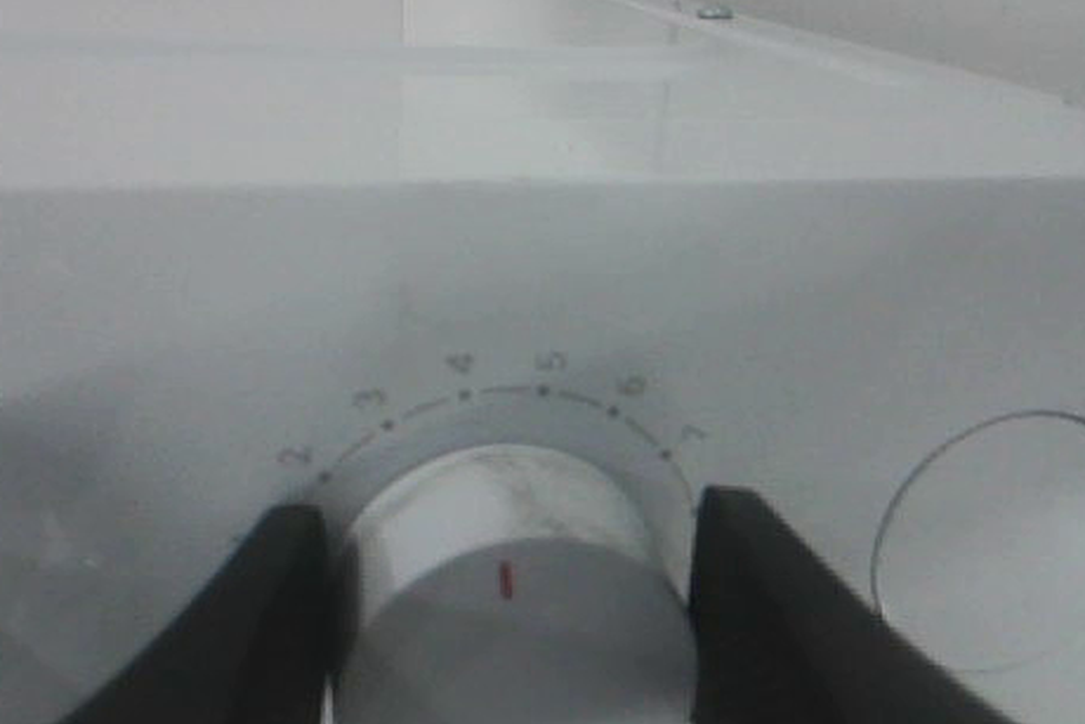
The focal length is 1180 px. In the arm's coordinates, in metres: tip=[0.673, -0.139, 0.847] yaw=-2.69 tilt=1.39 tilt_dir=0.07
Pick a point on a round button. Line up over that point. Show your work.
Round button: at (1003, 543)
Going straight down, the gripper lands at: (496, 593)
Offset right in the image ≈ 0.002 m
Offset up in the image ≈ 0.002 m
Image right, in the arm's axes = (cos(yaw), sin(yaw)) = (cos(-2.69), sin(-2.69)) = (-0.900, -0.436)
Image up, in the arm's axes = (-sin(yaw), cos(yaw)) = (0.436, -0.900)
Move = offset right × image right + offset up × image up = 0.002 × (-0.900, -0.436) + 0.002 × (0.436, -0.900) = (-0.001, -0.003) m
New position = tip + move = (0.673, -0.139) + (-0.001, -0.003) = (0.672, -0.142) m
Length of the move = √((-0.001)² + (-0.003)²) = 0.003 m
Already lined up (within 0.02 m)? 0.003 < 0.02, so yes
